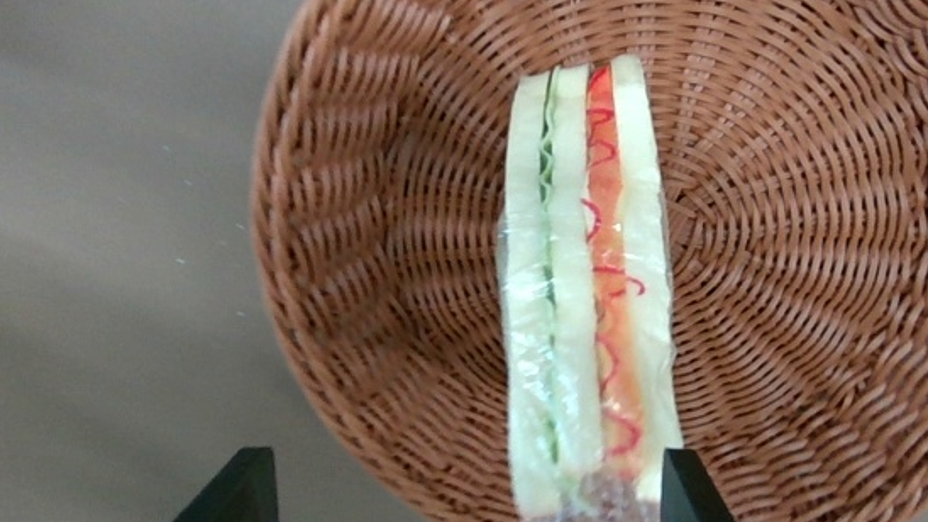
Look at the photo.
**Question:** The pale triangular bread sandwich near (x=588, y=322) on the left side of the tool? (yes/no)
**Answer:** no

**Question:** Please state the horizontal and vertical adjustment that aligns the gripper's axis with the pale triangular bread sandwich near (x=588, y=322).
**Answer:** 3.2cm to the right / 2.5cm up

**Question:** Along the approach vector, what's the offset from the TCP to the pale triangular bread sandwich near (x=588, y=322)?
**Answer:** 3.3cm

